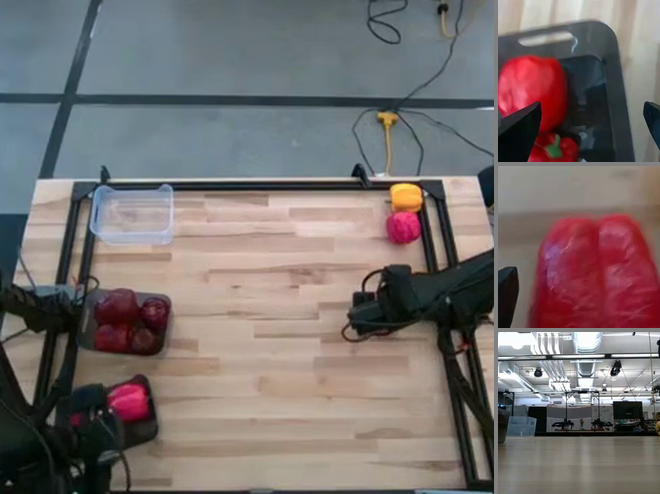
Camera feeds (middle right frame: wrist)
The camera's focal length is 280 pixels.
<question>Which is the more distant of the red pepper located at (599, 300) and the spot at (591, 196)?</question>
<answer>the spot at (591, 196)</answer>
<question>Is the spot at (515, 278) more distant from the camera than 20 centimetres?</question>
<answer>no</answer>
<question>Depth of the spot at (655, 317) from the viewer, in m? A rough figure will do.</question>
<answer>0.11 metres</answer>
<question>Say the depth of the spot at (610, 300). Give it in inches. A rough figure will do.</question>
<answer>4 inches</answer>
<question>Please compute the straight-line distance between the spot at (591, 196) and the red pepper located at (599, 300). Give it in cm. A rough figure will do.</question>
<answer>8 centimetres</answer>
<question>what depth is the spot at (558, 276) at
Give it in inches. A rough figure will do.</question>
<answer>4 inches</answer>
